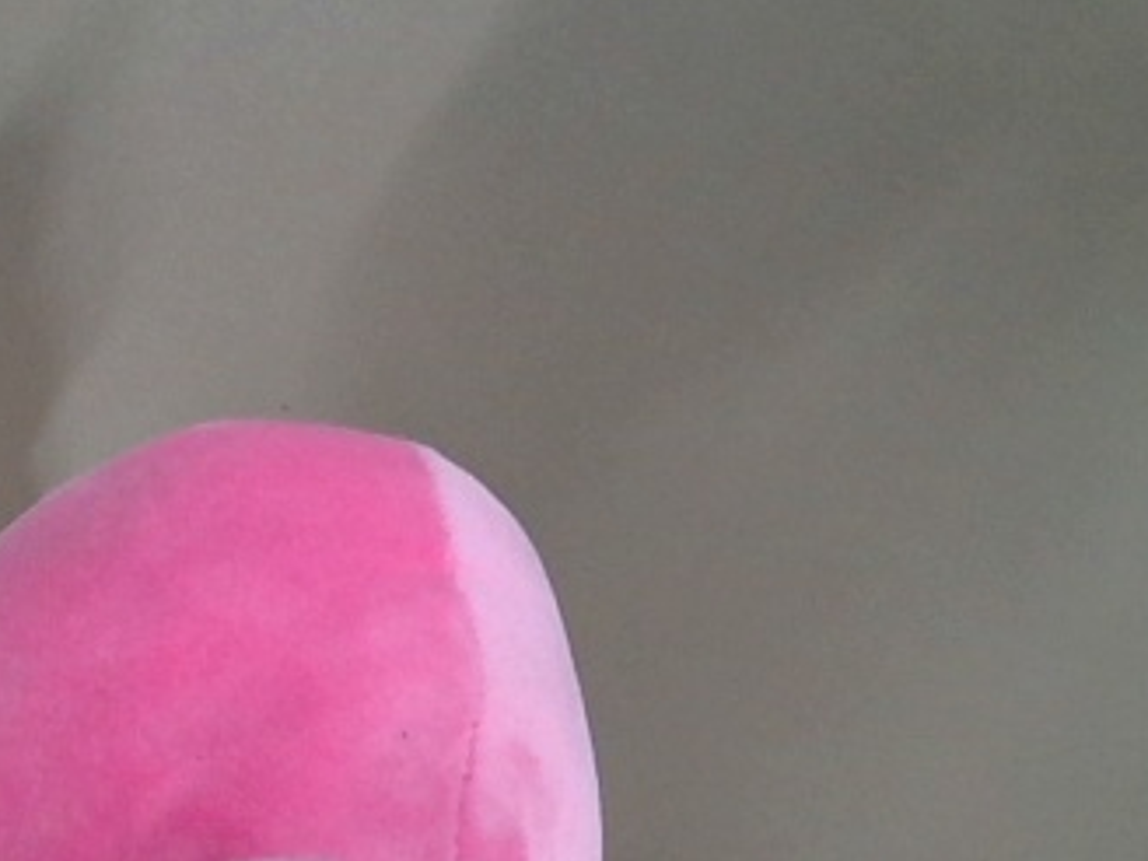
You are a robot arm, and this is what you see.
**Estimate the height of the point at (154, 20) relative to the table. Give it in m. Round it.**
0.00

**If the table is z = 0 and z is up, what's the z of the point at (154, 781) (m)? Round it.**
0.33

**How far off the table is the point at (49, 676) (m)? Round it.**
0.32

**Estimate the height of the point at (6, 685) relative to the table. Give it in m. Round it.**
0.31

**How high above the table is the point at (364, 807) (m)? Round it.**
0.34

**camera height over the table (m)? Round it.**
0.48

